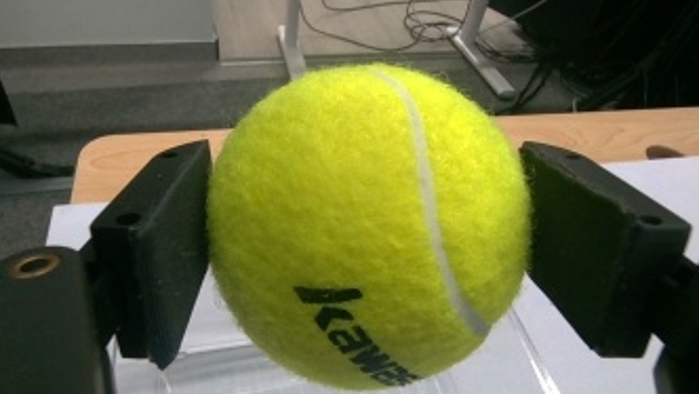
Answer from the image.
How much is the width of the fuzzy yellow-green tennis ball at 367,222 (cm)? 7 cm.
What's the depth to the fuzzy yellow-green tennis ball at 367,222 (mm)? 78 mm.
